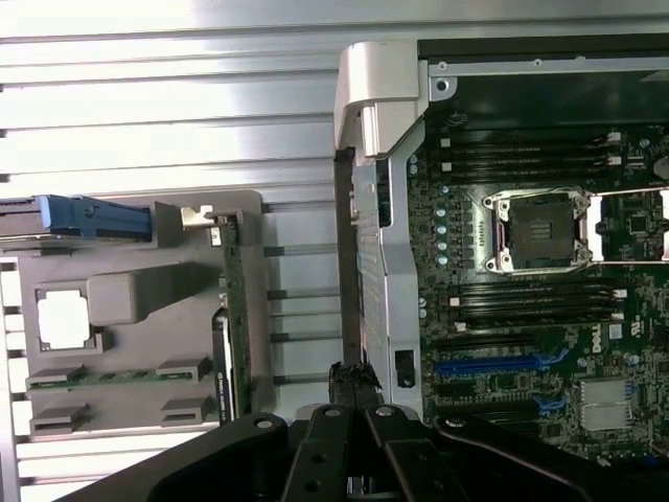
Looking at this photo, what's the depth of the gpu at [233, 313], in inches? Return JSON. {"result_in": 11.9}
What distance is the surface at [497, 72] from the camera at, in inches? Return JSON. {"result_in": 8.3}
Work out which of the surface at [594, 293] and the surface at [158, 485] is closer to the camera. Return JSON. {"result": "surface at [158, 485]"}
Checking: how far is the surface at [406, 231] from my camera right now, in inches? Return JSON. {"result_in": 8.8}
What's the as-the-crow-flies distance from the gpu at [233, 313] to the surface at [497, 72], in inches? Return JSON. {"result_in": 9.0}
depth from camera for the surface at [105, 379]
Measure in inches. Return JSON. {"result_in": 13.9}
